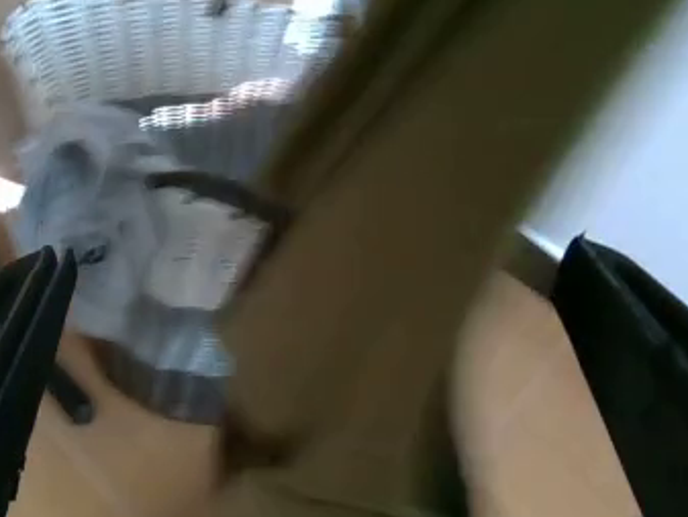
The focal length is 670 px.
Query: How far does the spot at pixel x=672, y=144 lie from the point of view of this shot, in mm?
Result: 1139 mm
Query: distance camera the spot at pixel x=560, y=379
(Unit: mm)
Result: 1234 mm
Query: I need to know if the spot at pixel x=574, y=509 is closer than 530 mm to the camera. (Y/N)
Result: N
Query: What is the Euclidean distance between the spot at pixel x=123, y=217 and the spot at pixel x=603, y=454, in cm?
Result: 93.0 cm
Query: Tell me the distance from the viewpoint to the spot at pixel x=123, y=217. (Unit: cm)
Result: 55.8 cm
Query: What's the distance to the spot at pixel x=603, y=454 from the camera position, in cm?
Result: 115.7 cm
